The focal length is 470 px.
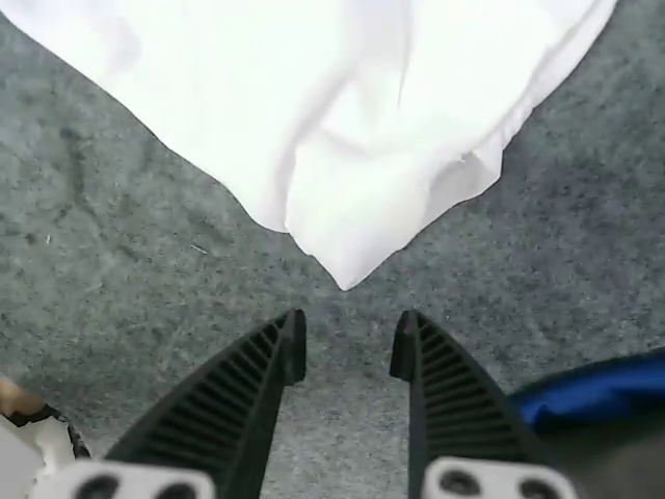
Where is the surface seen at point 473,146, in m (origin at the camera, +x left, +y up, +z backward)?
(-0.052, 0.036, -0.168)

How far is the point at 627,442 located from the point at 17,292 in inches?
10.31

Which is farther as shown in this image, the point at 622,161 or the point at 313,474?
the point at 313,474

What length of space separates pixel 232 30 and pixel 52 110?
7.4 centimetres

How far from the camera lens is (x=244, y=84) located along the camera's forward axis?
0.164 meters

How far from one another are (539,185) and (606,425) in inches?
4.17

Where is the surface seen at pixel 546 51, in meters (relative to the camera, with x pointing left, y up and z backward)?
(-0.071, 0.064, -0.155)

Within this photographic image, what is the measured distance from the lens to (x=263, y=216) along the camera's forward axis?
7.35 inches

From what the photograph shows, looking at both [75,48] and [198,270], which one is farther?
[198,270]

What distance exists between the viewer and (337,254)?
19.2cm

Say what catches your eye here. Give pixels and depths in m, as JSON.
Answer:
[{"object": "white shirt", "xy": [343, 125], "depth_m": 0.169}, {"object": "blue garment", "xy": [591, 391], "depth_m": 0.203}]

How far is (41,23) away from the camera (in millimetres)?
160

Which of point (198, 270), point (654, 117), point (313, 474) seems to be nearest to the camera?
point (654, 117)

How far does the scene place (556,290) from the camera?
19.5 centimetres

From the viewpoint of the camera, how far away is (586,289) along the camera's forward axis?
19.4cm

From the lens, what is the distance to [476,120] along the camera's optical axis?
16.5cm

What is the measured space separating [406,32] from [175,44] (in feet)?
0.254

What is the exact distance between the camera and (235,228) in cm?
19.0
